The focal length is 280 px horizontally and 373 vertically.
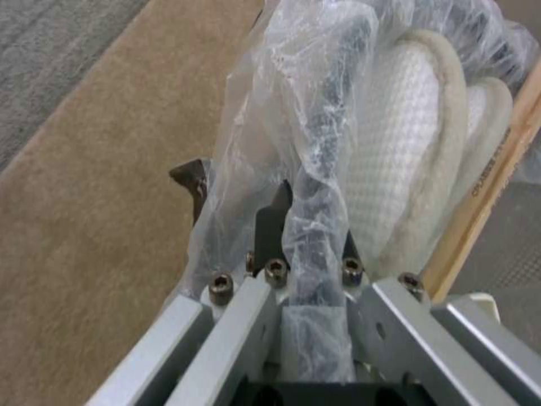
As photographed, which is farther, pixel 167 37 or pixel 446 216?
pixel 167 37

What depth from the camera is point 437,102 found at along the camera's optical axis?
0.138 meters

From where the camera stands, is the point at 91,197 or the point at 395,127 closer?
the point at 395,127

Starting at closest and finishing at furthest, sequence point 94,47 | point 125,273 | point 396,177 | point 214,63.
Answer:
point 396,177 → point 125,273 → point 94,47 → point 214,63

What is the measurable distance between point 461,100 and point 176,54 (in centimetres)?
49.0

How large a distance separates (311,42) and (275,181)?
0.053 meters

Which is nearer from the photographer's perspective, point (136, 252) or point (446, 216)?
point (446, 216)

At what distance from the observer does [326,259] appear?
0.325 ft

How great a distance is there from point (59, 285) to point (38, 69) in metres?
0.251

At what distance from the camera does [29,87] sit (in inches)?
15.16

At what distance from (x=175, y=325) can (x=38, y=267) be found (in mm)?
342

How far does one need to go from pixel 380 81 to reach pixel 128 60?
1.491 feet

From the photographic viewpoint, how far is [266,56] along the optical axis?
13.5cm

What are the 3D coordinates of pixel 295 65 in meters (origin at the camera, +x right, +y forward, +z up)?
(0.011, 0.127, 0.048)

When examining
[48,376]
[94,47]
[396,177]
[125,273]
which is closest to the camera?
[396,177]

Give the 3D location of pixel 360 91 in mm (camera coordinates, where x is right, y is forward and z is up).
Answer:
(39, 120, 37)

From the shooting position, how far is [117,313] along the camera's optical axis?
33.1 centimetres

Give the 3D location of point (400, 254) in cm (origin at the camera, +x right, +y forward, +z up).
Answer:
(6.3, 13.4, -1.9)

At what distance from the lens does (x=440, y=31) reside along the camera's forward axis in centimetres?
15.7

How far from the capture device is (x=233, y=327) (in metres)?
0.075

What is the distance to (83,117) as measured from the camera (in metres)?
0.401

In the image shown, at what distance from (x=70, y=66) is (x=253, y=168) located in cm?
42.6

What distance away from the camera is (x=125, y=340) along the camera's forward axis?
1.066 ft
